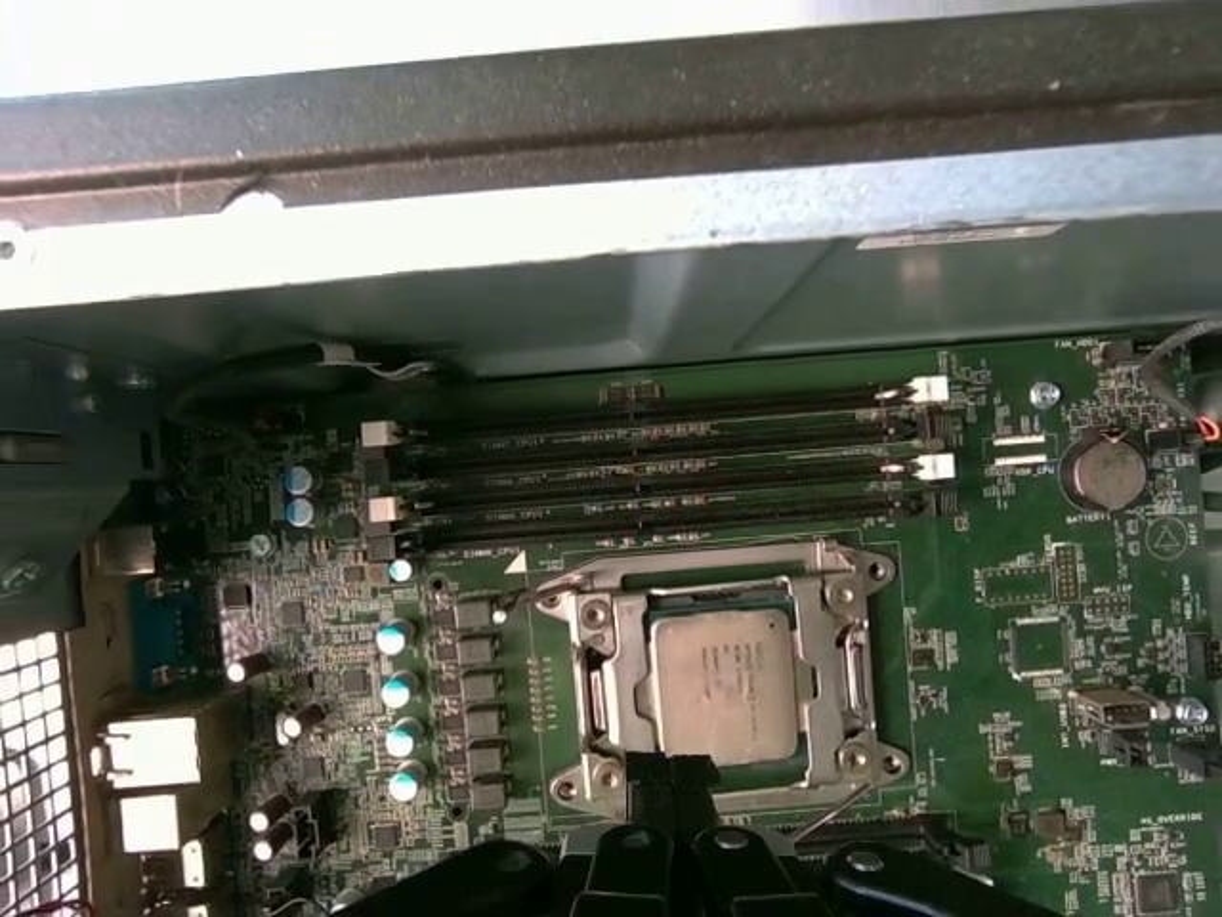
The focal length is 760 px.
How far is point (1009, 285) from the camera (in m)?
0.150
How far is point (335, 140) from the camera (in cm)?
6.7
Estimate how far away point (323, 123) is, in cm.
6.6
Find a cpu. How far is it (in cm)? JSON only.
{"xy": [728, 681], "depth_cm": 20.9}
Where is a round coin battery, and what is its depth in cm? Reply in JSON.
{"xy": [1096, 470], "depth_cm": 21.0}
